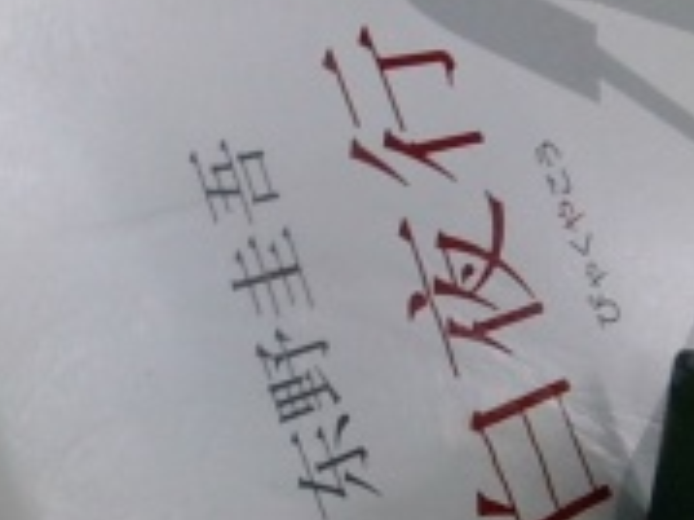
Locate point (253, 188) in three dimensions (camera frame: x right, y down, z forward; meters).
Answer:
(-0.009, -0.007, 0.084)

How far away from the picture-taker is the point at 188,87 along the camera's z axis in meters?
0.08

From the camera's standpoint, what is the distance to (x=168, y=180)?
7.9 cm

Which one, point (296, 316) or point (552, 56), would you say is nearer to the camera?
point (296, 316)

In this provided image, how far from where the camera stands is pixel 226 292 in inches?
3.15

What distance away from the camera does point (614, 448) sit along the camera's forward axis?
95mm

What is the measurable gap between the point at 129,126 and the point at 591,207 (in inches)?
2.22

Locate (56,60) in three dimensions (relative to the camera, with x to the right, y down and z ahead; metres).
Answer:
(-0.027, -0.018, 0.076)

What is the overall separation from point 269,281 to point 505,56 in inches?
1.69

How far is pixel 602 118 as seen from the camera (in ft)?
0.36

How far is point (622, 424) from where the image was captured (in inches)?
3.80

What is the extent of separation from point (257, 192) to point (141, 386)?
0.91 inches

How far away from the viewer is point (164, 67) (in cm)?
8.1

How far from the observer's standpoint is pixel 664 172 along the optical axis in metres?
0.11

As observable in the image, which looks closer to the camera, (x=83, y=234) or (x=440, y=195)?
(x=83, y=234)

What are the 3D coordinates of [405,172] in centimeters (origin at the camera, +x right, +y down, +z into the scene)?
(0.6, -0.9, 9.3)

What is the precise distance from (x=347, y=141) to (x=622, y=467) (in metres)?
0.05

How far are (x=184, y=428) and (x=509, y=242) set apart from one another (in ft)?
0.14

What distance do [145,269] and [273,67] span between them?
25mm

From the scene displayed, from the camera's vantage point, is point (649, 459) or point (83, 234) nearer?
point (83, 234)

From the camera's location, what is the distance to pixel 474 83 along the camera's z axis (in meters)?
0.10
